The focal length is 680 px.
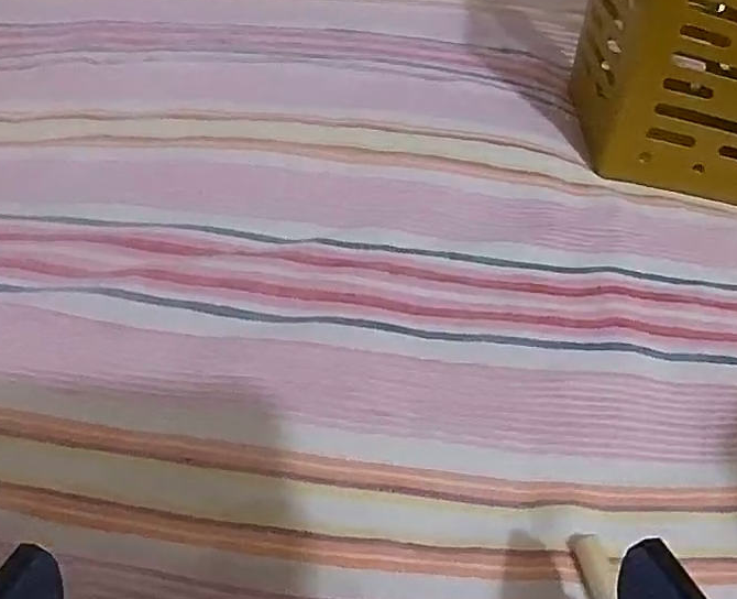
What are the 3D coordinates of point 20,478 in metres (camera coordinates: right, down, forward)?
(-0.080, 0.040, 0.138)

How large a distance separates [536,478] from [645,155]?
0.14 m

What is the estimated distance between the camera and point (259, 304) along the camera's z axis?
18.0 cm

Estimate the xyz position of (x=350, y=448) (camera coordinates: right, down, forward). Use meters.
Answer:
(-0.004, 0.034, 0.152)

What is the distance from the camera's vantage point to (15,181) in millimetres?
211

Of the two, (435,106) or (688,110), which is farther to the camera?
(435,106)

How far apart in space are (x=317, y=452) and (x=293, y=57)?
189mm

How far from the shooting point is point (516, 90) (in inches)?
10.74

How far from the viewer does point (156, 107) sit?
24.5 centimetres

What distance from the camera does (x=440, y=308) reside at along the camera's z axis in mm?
184

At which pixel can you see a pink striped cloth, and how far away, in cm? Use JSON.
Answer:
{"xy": [173, 232], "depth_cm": 19.7}

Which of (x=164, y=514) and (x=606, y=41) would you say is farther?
(x=606, y=41)

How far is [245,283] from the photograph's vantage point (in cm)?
18.5

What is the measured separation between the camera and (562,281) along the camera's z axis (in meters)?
0.20

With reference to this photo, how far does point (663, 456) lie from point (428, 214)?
10.2cm

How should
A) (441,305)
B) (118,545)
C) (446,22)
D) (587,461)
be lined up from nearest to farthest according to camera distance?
1. (118,545)
2. (587,461)
3. (441,305)
4. (446,22)

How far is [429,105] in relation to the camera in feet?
0.85

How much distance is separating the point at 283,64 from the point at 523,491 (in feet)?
0.66
